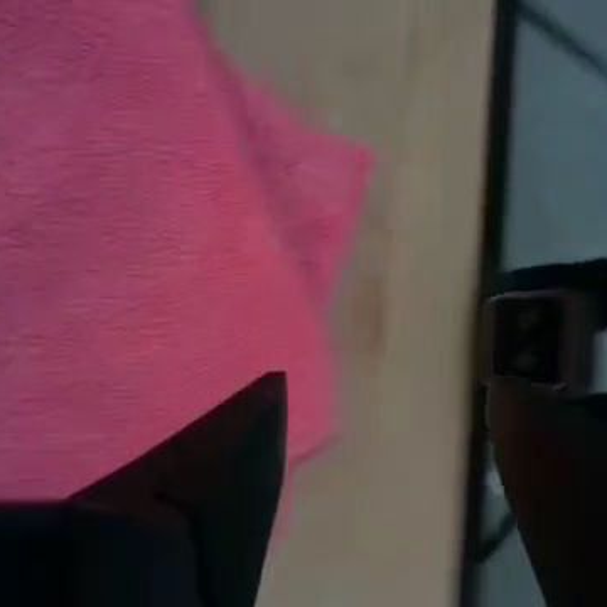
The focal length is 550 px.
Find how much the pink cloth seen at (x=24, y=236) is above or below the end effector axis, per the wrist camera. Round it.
A correction of 2 centimetres up.

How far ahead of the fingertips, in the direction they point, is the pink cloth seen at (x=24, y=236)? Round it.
About 5 centimetres.

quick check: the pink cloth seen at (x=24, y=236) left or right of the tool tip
The pink cloth seen at (x=24, y=236)? left.

